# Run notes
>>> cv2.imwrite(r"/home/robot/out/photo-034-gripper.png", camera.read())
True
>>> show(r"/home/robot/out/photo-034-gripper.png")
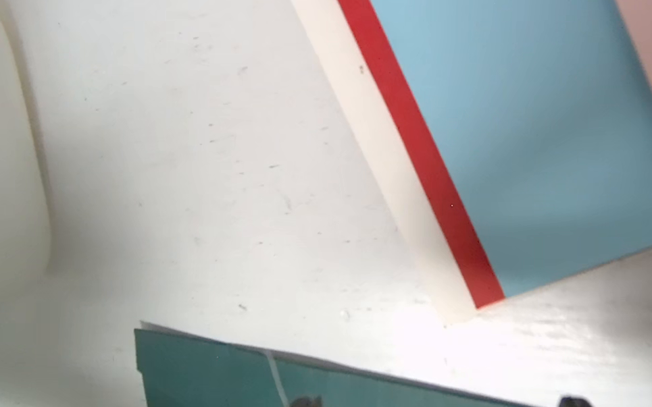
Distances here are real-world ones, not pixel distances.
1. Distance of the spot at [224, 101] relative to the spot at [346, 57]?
approx. 5.2 centimetres
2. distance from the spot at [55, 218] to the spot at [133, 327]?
approx. 6.4 centimetres
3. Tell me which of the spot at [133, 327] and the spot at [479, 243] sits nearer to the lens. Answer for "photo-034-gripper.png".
the spot at [479, 243]
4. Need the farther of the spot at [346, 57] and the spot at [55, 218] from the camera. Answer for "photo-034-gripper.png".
the spot at [55, 218]
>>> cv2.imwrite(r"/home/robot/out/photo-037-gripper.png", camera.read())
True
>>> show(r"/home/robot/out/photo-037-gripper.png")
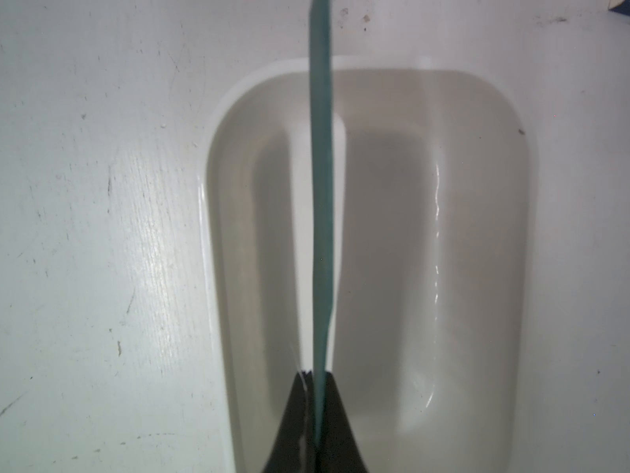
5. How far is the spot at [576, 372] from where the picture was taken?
approx. 23.6 centimetres
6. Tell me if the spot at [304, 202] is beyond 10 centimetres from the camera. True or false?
true
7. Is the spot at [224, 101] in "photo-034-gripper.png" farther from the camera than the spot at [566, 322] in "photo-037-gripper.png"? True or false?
false
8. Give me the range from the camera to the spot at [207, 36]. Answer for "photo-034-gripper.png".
approx. 16.2 centimetres
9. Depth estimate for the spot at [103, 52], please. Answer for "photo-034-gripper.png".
approx. 19.8 centimetres
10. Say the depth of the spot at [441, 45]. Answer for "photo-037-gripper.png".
approx. 18.1 centimetres
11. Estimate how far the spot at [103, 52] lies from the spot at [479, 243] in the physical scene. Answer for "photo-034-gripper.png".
approx. 16.3 centimetres
